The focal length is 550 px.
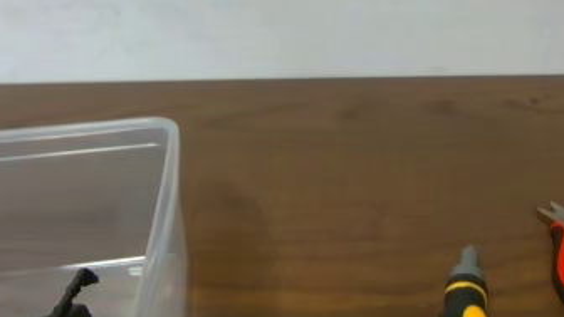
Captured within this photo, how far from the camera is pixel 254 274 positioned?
35.7 centimetres

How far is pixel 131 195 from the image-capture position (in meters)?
0.34

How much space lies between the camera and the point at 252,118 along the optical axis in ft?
1.79

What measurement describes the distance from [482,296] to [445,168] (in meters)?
0.16

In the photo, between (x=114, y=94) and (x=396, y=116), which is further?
(x=114, y=94)

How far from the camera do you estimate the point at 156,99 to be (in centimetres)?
59.8

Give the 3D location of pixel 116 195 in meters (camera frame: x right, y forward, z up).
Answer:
(-0.096, 0.340, -0.022)

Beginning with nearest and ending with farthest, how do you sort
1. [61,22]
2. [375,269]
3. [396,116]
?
[375,269] < [396,116] < [61,22]

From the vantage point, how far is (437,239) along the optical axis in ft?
1.20

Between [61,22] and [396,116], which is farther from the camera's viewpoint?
[61,22]

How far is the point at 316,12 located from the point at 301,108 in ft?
0.34

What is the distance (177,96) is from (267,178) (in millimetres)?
196

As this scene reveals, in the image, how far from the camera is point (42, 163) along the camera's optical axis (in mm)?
328

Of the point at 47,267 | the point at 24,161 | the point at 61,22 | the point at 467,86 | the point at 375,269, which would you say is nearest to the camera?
the point at 24,161

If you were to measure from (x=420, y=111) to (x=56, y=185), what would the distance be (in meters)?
0.33

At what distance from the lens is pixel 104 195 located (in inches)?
13.41

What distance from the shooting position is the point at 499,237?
36.1cm

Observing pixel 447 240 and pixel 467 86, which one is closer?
pixel 447 240

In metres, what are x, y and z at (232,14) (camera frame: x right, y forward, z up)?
(-0.050, 0.581, 0.152)

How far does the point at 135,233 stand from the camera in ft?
1.17

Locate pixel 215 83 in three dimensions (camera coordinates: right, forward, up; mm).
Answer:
(-72, 623, 85)

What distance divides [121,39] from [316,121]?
239 millimetres

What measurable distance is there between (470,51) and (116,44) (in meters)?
0.39
